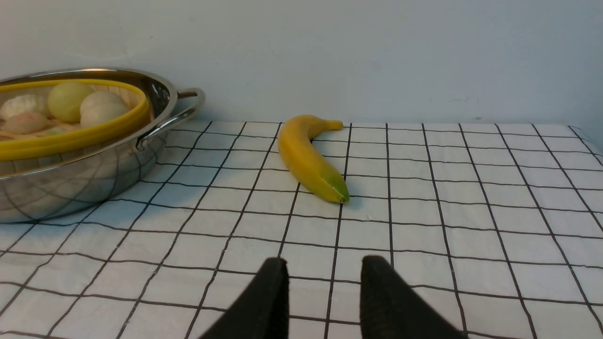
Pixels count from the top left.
Prompt: Does the camera see the spot at (352,270) from a shorter distance than the spot at (184,224)? Return a boolean.
Response: True

Prompt: What's the distance to the spot at (513,205) from the camera position?
Response: Estimated at 0.431 m.

Prompt: The spot at (297,262) nearer to the lens than the spot at (40,39)? Return a boolean.
Response: True

Prompt: the depth at the spot at (380,227)?
Response: Roughly 0.403 m from the viewpoint.

Prompt: depth from camera for the spot at (372,271)
Response: Estimated at 0.103 m.

Prompt: Could you tell me how far apart the spot at (40,39) and the spot at (184,224) really are?
Response: ~0.360 m

Prompt: Give an estimate of the distance between the spot at (513,205) and the spot at (297,262).
Response: They're about 0.229 m apart.

